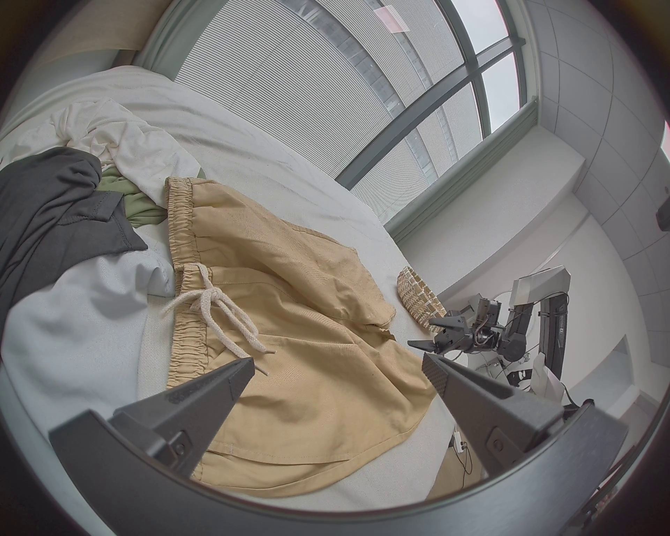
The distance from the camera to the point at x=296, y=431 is 13.2 centimeters.
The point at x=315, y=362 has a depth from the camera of 20.7 centimeters.
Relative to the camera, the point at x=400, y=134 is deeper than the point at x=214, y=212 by 94.5 centimeters.
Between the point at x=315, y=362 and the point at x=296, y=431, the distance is 8.5 centimeters.
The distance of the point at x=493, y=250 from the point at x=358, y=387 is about 204.0 centimeters.
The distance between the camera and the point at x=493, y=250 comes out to 145.7 centimeters.
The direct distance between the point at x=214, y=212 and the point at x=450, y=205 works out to 224.5 centimeters.
